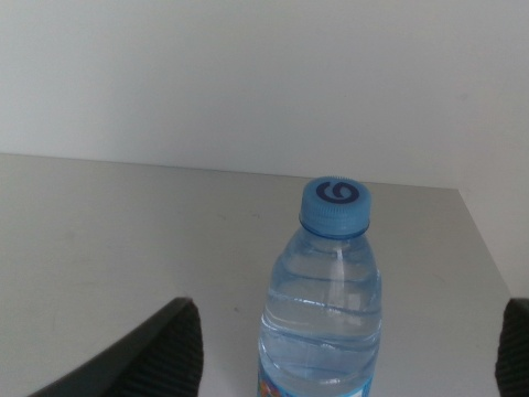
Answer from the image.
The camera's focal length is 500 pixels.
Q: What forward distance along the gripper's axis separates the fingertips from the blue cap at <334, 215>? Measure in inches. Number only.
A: 3.6
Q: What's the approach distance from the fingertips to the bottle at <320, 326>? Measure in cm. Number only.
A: 9.8
